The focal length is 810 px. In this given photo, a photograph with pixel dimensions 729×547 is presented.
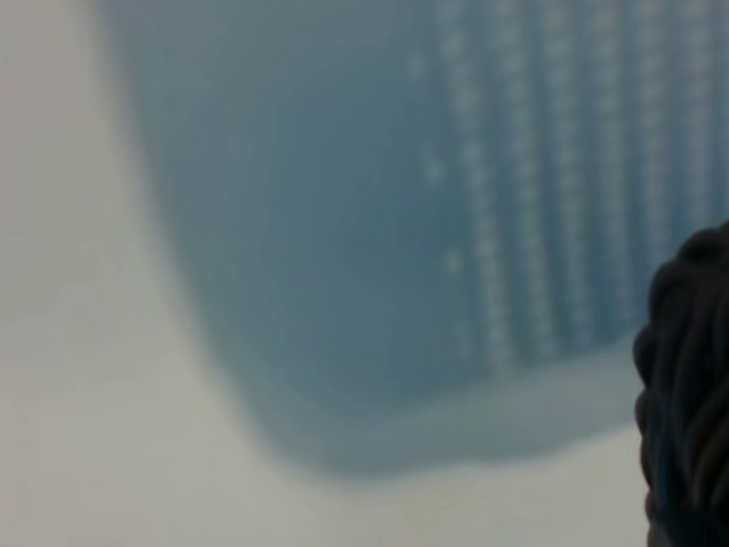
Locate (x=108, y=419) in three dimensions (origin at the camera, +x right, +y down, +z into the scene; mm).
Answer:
(-47, 27, 151)

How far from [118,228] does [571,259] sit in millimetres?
88

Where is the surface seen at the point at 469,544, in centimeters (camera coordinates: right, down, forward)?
(2.5, 6.4, 18.8)

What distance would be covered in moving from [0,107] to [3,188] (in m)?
0.013

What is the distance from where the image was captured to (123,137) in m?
0.139

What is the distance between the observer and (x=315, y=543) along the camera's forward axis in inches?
6.80

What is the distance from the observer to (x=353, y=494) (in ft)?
0.557

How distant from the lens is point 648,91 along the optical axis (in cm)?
15.3

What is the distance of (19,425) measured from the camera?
14.6 cm

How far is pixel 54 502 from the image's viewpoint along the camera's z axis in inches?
5.89

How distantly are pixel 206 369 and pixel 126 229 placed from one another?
0.099 ft

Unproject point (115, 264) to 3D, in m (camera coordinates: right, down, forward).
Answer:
(-0.044, -0.002, 0.145)

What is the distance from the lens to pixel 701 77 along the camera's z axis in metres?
0.154

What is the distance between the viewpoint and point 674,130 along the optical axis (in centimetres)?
15.7

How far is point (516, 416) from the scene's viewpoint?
0.582 ft

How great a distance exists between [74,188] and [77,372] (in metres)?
0.033

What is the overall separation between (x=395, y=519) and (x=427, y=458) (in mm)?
15
